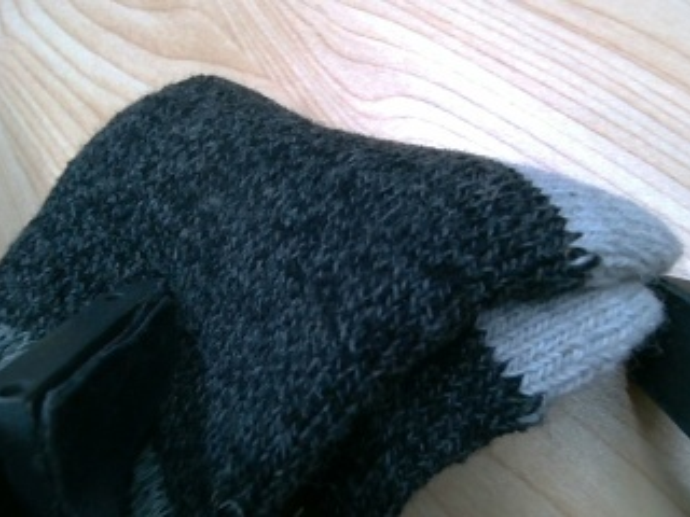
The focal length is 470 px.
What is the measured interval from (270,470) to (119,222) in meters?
0.059

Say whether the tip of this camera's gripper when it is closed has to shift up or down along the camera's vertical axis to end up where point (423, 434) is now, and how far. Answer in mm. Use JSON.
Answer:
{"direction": "down", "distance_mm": 21}

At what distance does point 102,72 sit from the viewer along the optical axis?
0.590 feet

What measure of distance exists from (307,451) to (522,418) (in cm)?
3.4

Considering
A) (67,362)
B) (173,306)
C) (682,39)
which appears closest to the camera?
(67,362)

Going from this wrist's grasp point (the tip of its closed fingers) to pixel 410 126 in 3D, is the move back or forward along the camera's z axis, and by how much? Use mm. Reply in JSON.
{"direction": "forward", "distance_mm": 21}

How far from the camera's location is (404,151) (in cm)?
8.6

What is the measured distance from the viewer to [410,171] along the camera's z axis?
80 mm

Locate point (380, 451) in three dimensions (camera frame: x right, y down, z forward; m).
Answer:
(0.006, 0.031, 0.075)

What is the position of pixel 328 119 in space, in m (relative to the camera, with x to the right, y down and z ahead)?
(-0.005, -0.042, 0.142)

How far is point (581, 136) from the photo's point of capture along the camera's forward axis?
11.8 cm

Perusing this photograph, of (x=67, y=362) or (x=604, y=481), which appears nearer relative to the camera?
(x=67, y=362)

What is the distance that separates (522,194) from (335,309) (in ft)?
0.115

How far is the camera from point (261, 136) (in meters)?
0.095

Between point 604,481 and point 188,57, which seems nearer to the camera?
point 604,481

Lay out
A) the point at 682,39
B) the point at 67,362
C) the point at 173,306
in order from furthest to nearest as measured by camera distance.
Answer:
1. the point at 682,39
2. the point at 173,306
3. the point at 67,362

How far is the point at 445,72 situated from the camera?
13.8cm

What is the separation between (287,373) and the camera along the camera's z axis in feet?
0.245

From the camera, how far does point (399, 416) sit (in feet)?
0.245

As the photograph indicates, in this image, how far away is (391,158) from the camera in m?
0.084

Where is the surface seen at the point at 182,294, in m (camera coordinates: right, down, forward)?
(-0.030, 0.007, 0.089)

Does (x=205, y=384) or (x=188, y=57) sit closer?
(x=205, y=384)

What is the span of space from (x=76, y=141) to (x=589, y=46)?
0.553 ft

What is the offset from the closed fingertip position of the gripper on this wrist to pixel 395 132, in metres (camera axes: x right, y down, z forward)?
(0.001, -0.043, 0.022)

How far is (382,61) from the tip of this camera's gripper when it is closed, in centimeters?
7.6

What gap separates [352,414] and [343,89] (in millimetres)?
106

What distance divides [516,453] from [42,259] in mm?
106
